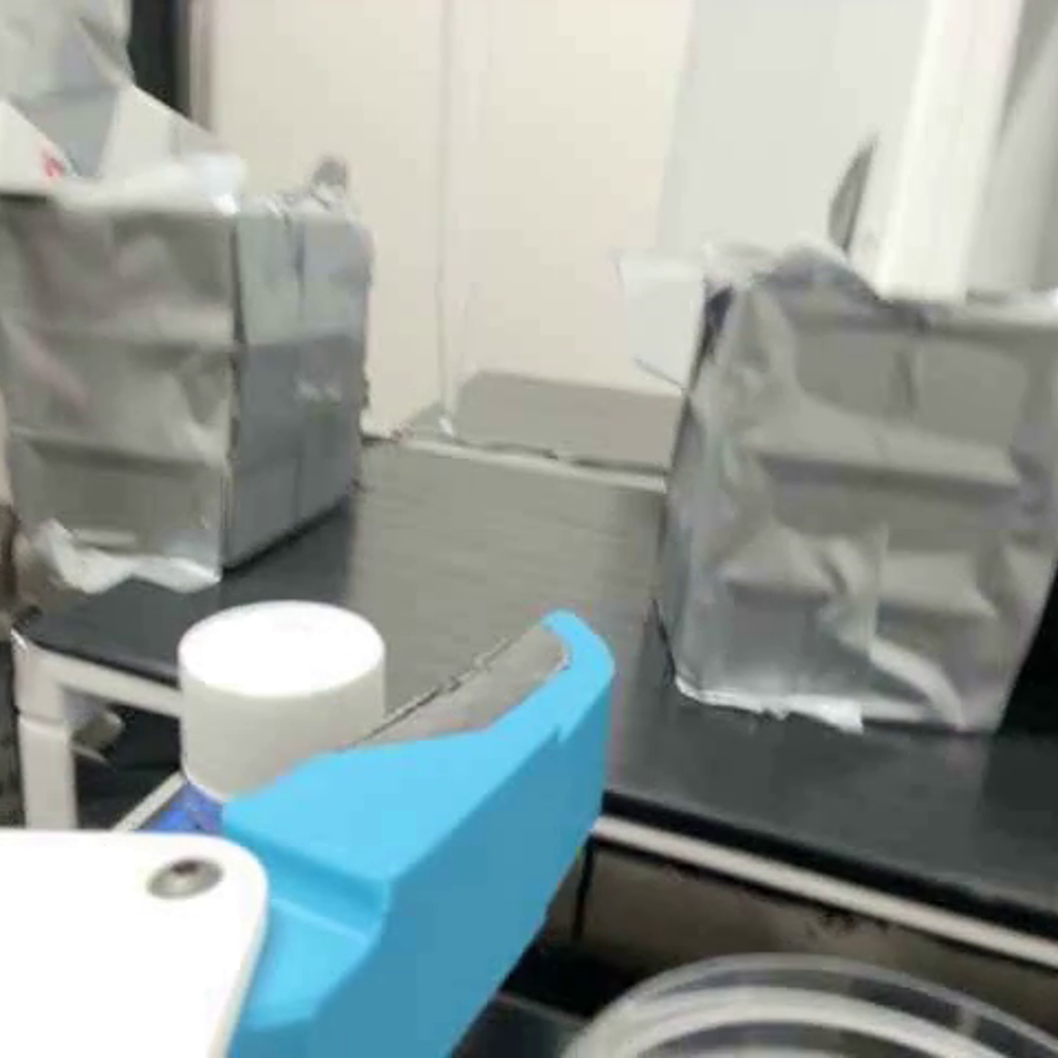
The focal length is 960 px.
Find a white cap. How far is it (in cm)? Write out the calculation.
Pixel: (283, 688)
Opposite edges: (180, 702), (383, 697)
Span in the image = sqrt((383 - 180)^2 + (702 - 697)^2) = 203 px
Real span: about 4.0 cm
Distance from the camera = focal length * real span / span in the image = 960 * 4.0 / 203 = 18.9 cm
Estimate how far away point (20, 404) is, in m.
0.313
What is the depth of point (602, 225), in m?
1.080
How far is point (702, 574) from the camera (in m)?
0.255
